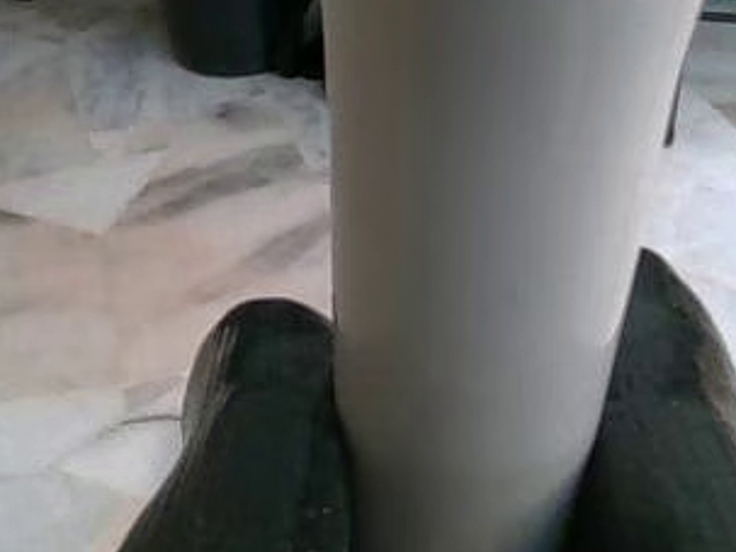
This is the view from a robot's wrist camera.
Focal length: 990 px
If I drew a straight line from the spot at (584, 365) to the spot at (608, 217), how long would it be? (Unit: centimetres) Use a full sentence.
The real-world distance between the spot at (584, 365) and the spot at (608, 217) is approximately 1.1 centimeters.
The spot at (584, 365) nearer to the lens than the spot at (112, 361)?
Yes
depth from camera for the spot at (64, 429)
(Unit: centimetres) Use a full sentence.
The range from the camera to the spot at (64, 429) is 100.8 centimeters.
